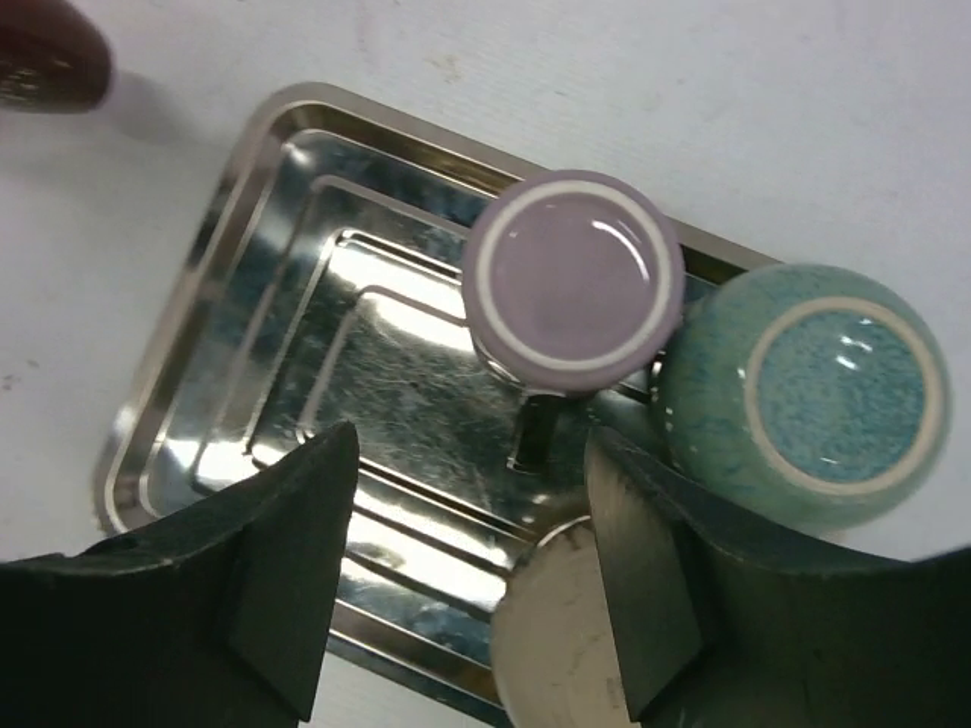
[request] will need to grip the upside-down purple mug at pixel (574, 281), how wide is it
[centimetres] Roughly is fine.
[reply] 8 cm.
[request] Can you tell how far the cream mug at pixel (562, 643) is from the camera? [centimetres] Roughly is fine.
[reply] 21 cm.
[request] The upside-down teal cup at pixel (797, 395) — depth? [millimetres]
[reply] 211 mm.
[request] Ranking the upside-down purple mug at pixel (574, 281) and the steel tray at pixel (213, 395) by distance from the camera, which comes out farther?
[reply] The steel tray.
